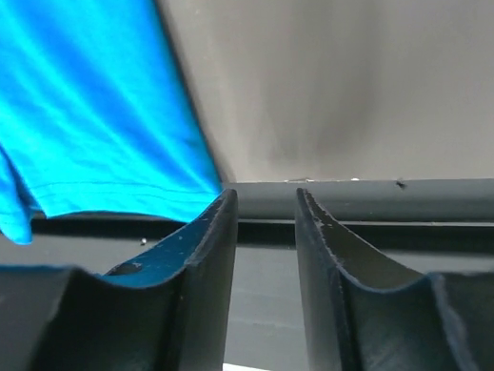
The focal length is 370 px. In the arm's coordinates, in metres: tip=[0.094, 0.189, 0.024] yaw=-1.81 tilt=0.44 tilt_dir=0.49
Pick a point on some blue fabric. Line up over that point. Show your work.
Blue fabric: at (83, 125)
Spot straight below the gripper: (279, 168)
Error right in the picture ~ -0.092 m
Error up in the picture ~ 0.011 m
Picture right, in the arm's axes = (cos(yaw), sin(yaw)) = (cos(-1.81), sin(-1.81)) = (-0.237, -0.972)
Picture up, in the arm's axes = (-sin(yaw), cos(yaw)) = (0.972, -0.237)
Move = error right * picture right + error up * picture up = -0.092 * (-0.237, -0.972) + 0.011 * (0.972, -0.237) = (0.032, 0.087) m
Target = tip + move = (0.094, 0.189) + (0.032, 0.087) = (0.126, 0.276) m
Distance to move = sqrt(0.032**2 + 0.087**2) = 0.093 m
Lined up already (within 0.02 m)? 0.093 >= 0.02, so no
